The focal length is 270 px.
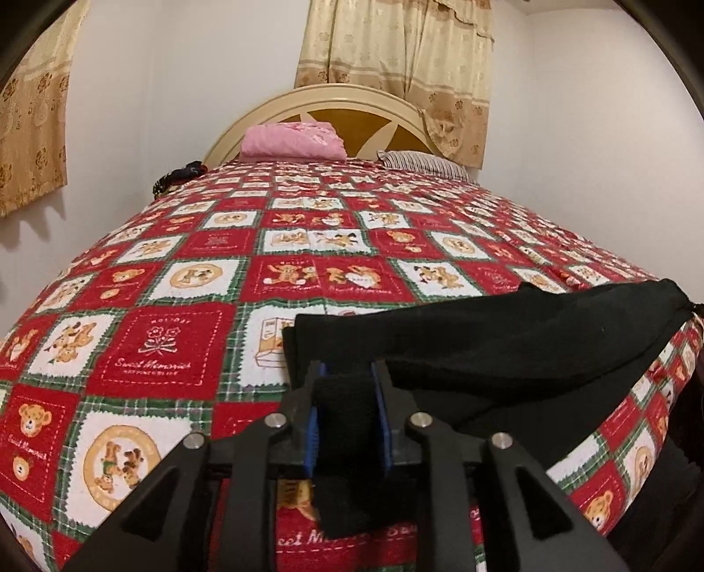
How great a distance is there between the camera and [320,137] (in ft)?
4.118

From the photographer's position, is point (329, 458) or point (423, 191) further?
point (423, 191)

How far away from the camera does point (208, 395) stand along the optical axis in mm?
127

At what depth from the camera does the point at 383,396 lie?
0.096 meters

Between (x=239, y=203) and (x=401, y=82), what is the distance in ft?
5.848

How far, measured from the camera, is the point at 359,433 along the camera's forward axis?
10.4 cm

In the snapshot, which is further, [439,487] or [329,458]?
[329,458]

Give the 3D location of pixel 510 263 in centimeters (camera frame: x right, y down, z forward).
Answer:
(25.1, -5.5, 34.9)

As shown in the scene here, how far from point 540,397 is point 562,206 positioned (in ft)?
7.083

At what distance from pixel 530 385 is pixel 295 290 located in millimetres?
200

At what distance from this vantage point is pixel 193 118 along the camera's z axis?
1296 mm

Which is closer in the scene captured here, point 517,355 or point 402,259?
point 517,355

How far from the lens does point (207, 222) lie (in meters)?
0.365

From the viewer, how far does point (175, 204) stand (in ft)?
1.530

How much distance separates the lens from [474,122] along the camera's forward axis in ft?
5.163

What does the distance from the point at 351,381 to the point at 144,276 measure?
24.1 centimetres

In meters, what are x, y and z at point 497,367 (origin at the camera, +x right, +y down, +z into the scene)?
(0.105, 0.046, 0.160)

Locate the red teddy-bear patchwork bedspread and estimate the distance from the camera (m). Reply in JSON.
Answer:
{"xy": [282, 229], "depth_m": 0.356}

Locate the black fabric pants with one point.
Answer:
(519, 339)
